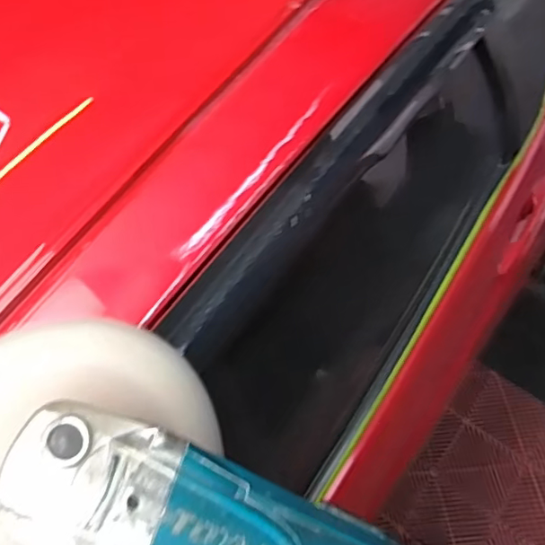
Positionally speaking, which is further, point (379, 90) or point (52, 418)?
point (379, 90)

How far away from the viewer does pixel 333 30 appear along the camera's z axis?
64.4 cm

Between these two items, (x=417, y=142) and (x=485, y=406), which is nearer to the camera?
(x=417, y=142)

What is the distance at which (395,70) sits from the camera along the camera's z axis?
648 millimetres

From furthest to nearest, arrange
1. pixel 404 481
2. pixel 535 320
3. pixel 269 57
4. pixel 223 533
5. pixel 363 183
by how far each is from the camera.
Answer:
pixel 535 320, pixel 404 481, pixel 363 183, pixel 269 57, pixel 223 533

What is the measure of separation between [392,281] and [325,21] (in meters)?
1.05

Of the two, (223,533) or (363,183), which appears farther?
(363,183)

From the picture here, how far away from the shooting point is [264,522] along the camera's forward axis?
32.5 cm

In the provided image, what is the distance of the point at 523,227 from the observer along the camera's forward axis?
3.527 ft

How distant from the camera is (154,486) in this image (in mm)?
311

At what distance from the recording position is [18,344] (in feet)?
1.38

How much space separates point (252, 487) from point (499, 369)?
174.4 cm

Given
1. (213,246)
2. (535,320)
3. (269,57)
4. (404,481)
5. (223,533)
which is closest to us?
(223,533)

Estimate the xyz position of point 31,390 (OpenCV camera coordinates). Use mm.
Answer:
(-182, 88, 411)

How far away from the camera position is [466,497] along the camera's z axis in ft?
5.68

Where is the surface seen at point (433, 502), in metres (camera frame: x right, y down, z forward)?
(0.453, 0.650, 1.699)

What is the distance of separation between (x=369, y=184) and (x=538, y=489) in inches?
40.82

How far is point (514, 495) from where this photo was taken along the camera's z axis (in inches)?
69.69

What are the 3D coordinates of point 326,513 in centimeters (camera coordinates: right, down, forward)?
(3.1, 14.4, 35.2)

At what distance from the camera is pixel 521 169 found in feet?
3.38

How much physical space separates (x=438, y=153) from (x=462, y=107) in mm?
149

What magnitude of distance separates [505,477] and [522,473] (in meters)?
0.05

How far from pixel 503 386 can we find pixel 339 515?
168.9cm
